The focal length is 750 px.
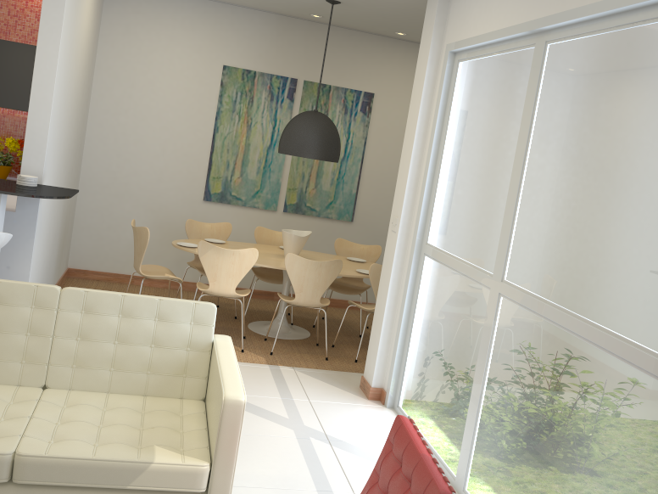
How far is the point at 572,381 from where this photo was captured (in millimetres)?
3374

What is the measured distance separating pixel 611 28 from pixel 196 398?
272cm

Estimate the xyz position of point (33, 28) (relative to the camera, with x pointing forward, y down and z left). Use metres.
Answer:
(7.74, -2.25, 3.05)

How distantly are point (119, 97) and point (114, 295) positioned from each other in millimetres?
4674

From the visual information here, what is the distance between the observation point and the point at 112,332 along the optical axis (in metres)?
3.86

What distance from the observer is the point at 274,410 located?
5.22m

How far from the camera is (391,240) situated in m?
5.74

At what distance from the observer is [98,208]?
8.16 meters

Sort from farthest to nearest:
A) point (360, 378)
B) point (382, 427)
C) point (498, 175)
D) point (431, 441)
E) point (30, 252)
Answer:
1. point (360, 378)
2. point (30, 252)
3. point (382, 427)
4. point (431, 441)
5. point (498, 175)

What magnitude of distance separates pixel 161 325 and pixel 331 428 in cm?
165

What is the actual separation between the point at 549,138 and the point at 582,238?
0.67m

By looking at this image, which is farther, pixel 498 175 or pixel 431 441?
pixel 431 441

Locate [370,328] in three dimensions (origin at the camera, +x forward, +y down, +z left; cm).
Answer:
(813, 87, -45)

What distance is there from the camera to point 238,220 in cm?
849

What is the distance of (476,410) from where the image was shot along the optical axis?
14.0 feet

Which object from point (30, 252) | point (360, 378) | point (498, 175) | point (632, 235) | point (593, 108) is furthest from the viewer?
point (360, 378)

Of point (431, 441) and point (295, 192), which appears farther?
point (295, 192)

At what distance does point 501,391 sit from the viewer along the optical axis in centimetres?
403

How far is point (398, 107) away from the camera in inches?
340

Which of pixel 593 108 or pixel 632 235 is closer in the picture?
pixel 632 235

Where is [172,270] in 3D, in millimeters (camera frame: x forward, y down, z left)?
(8428, 256, 1739)

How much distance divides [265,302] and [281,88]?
241 centimetres

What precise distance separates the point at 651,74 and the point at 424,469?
185 centimetres
